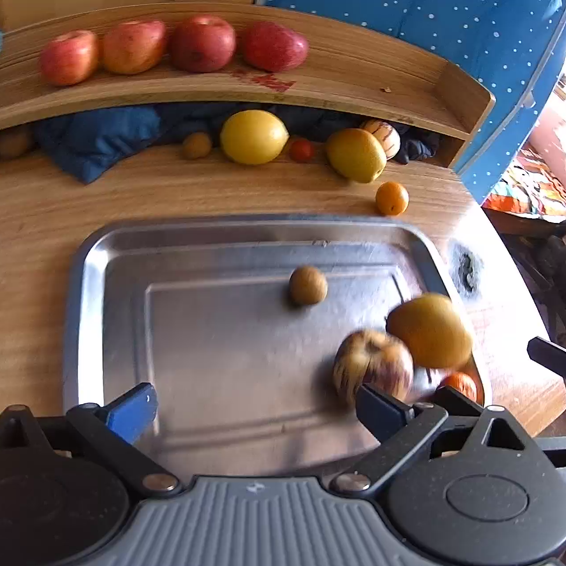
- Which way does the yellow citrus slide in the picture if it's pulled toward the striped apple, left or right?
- right
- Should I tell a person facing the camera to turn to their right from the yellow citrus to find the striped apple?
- no
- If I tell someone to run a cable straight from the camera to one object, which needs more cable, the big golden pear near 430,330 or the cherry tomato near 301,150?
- the cherry tomato
